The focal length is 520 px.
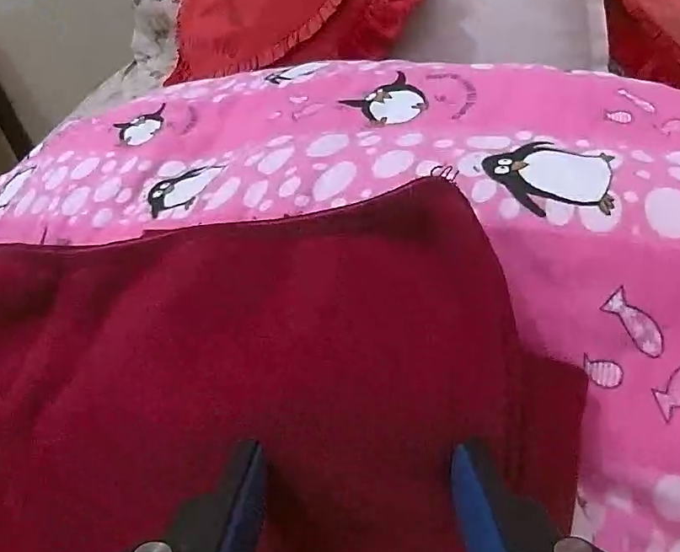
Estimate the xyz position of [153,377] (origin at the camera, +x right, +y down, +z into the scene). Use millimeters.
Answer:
(-59, 31, 154)

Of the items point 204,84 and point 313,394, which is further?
point 204,84

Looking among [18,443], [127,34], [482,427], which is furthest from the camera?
[127,34]

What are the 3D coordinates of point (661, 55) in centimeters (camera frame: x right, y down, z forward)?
(38.2, -27.7, 50.1)

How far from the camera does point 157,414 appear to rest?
0.479ft

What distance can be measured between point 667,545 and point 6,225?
1.336ft

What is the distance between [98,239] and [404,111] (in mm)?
180

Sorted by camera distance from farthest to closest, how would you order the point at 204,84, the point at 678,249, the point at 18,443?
the point at 204,84 > the point at 18,443 > the point at 678,249

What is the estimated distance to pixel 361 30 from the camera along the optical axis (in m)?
0.516

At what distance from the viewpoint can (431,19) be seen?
0.519 meters

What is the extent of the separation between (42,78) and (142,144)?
58.24 inches

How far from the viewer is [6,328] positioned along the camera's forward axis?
206mm

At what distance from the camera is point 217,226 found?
198mm

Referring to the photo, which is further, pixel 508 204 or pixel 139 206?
pixel 139 206

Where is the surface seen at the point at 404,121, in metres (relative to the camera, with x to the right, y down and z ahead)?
(0.031, -0.077, 0.249)

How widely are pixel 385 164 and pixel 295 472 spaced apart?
0.440 ft

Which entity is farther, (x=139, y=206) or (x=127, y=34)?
(x=127, y=34)

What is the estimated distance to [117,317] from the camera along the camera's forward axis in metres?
0.181

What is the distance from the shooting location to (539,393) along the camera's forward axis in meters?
0.125

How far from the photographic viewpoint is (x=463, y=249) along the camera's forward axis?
152 millimetres

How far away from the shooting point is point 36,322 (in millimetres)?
202

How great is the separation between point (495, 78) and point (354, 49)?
1.016 feet

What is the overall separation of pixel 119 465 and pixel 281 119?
0.707ft
